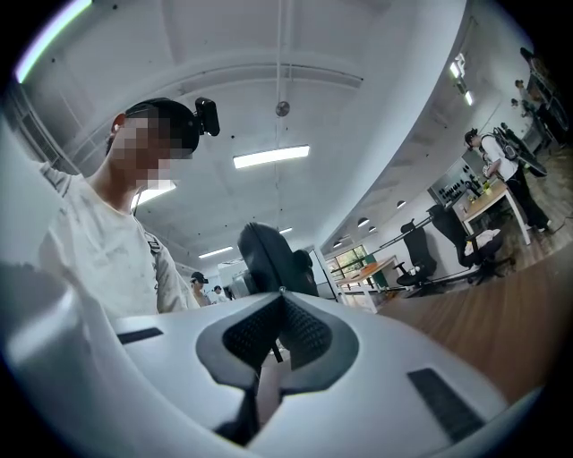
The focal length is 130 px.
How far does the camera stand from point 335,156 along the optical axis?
10.048 feet

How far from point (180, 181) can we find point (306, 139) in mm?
2954

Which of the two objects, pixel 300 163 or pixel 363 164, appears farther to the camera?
pixel 300 163

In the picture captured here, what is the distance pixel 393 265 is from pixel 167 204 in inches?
213.63

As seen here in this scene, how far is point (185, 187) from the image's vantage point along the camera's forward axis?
2699 millimetres

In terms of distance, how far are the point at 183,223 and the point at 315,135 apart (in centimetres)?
441.1

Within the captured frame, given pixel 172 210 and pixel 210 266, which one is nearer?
pixel 172 210

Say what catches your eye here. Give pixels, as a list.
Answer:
- case (269, 255)

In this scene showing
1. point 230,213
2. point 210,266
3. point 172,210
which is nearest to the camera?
point 172,210

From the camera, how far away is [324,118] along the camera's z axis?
2.26m

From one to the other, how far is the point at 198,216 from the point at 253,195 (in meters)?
1.81

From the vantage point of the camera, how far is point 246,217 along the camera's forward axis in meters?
4.63

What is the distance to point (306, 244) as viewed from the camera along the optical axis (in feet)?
18.87

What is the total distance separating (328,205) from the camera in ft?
13.69

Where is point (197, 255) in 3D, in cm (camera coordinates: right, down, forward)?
(-395.4, 139.5, 544.1)

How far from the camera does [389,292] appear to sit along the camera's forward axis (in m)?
2.30

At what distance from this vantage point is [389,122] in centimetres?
151.8

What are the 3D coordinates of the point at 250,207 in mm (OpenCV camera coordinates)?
(-1088, -570, 4207)
